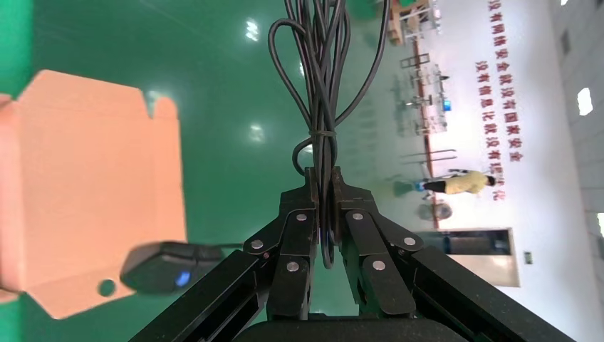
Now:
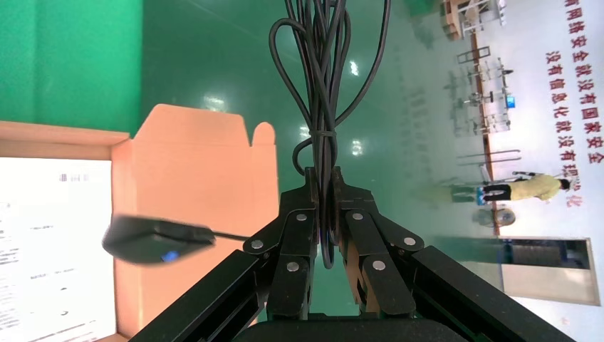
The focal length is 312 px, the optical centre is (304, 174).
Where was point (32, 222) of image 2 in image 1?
out of view
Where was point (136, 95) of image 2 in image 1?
[25, 63]
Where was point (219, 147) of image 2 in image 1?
[114, 117]
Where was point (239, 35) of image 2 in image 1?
[148, 17]
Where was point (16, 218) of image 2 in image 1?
out of view
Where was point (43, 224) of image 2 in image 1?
out of view
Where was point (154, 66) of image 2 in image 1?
[47, 37]
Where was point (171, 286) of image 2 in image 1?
[56, 242]
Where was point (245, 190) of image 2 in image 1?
[143, 159]
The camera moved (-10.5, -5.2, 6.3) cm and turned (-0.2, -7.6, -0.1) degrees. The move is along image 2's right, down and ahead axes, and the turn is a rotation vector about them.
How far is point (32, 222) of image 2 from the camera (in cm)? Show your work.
In image 1: out of view, so can't triangulate
Depth ≈ 32.6 cm
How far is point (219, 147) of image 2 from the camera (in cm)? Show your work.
In image 1: (114, 117)
Lens distortion: small
With the camera's turn undone = (114, 117) rotated by (0.2, 7.6, 0.1) degrees = (167, 119)
Disparity in x = 167 − 219 = -52 px
Pixels from centre = 167 − 304 = -137 px
Depth = (focal length × move right − pixels from centre × move ahead) ÷ disparity = (312 × (-10.5) − (-137) × 6.3) ÷ (-52) = (-3276 − (-863.1)) ÷ (-52) = -2412.9 ÷ (-52) = 46.4 cm
